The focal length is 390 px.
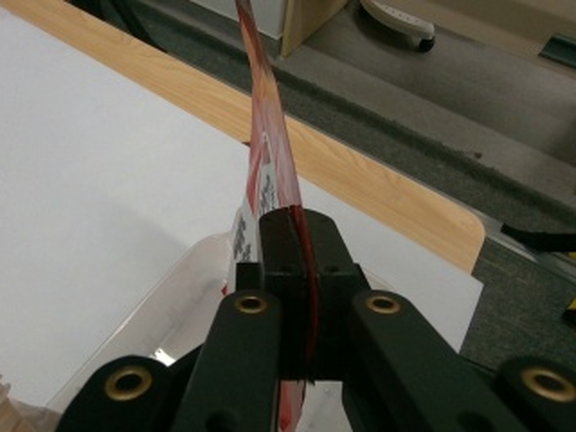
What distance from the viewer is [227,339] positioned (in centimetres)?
6.3

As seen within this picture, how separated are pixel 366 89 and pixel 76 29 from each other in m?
1.16

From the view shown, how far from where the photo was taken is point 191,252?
0.888ft

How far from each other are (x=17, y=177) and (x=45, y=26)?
0.953 ft

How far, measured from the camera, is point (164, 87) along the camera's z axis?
1.544 feet

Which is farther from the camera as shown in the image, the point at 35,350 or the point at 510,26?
the point at 510,26

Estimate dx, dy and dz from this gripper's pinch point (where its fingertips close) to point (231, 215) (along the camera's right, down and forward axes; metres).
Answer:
(-0.052, -0.007, 0.241)

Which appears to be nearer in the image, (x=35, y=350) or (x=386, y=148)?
(x=35, y=350)

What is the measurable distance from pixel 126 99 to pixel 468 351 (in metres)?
0.96

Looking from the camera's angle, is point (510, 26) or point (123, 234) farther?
point (510, 26)

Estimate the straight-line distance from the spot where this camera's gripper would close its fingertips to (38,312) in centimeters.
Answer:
25.7

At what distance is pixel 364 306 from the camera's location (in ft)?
0.24

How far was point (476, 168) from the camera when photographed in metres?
1.32

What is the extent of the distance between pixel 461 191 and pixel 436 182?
0.263 ft

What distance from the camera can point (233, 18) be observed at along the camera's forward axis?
152.0cm

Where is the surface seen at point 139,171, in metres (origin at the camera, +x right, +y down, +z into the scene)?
(-0.143, -0.042, 0.366)

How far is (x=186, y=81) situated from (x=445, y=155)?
1073 millimetres

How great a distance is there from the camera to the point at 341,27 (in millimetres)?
1720

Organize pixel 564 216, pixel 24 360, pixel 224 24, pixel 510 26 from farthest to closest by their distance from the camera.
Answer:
1. pixel 224 24
2. pixel 564 216
3. pixel 510 26
4. pixel 24 360

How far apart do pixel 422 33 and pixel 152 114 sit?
61.02 inches

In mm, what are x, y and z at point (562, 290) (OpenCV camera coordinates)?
(750, 205, 1127)

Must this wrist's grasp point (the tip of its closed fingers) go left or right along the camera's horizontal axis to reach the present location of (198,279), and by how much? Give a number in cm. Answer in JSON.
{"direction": "left", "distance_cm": 7.1}

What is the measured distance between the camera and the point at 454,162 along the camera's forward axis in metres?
1.32

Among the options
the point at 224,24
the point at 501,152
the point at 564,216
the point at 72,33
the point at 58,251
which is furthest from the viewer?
the point at 224,24

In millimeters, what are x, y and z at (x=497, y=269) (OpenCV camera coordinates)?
(583, 149, 1136)

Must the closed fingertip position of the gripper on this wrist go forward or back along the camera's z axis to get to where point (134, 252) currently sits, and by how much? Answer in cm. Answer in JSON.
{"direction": "forward", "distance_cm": 20.4}

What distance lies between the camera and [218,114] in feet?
1.50
